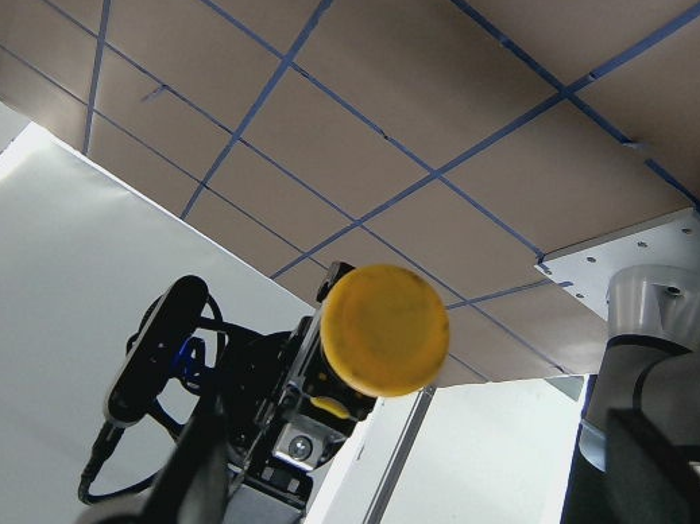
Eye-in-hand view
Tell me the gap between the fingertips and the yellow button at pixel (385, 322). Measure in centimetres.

3 cm

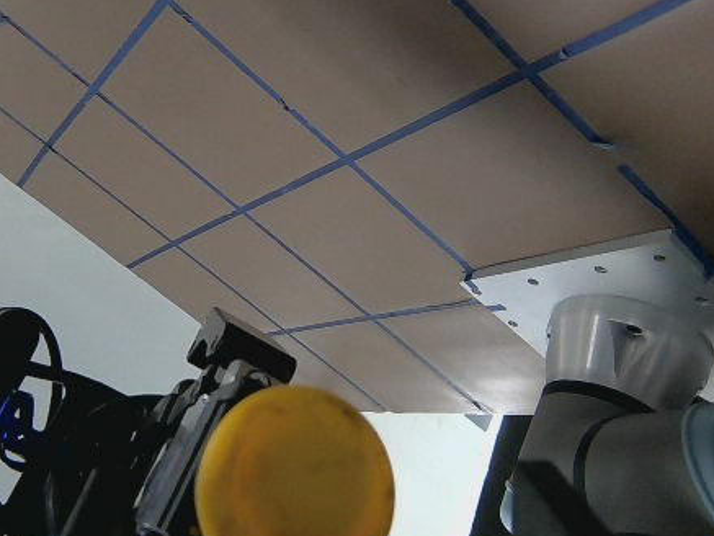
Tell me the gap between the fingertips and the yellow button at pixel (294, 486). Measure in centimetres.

4 cm

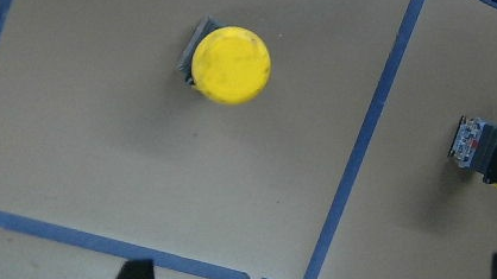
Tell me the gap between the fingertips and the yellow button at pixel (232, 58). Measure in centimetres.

13 cm

